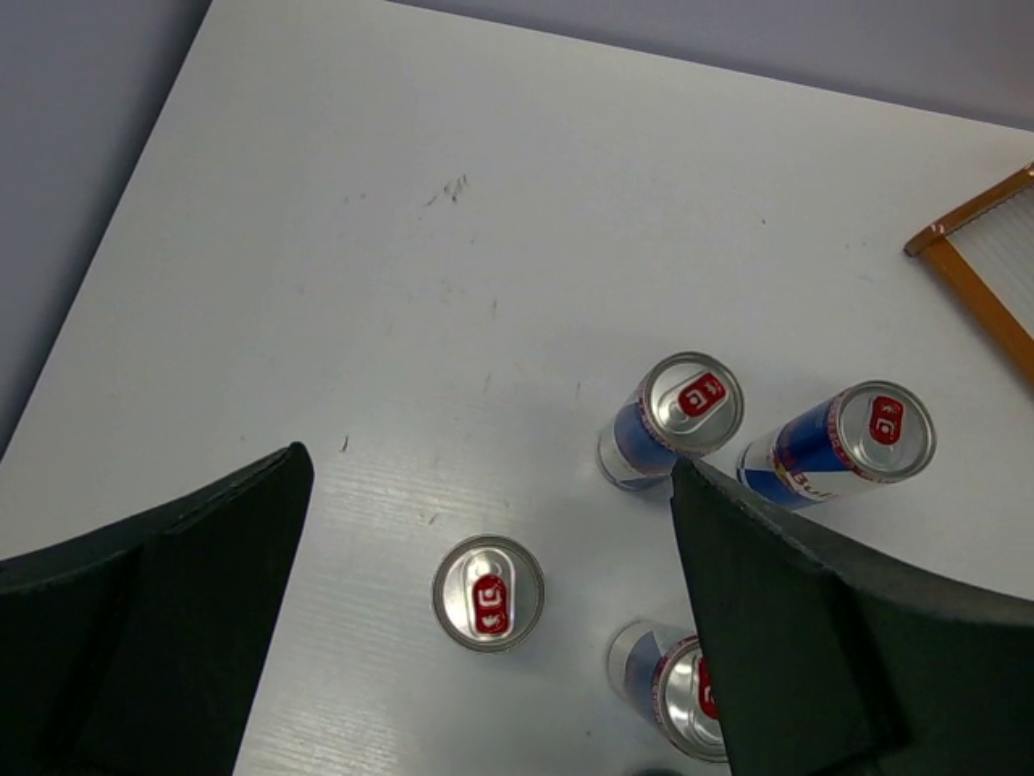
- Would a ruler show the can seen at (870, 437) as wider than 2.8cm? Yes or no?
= Yes.
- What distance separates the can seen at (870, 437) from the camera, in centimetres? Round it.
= 31
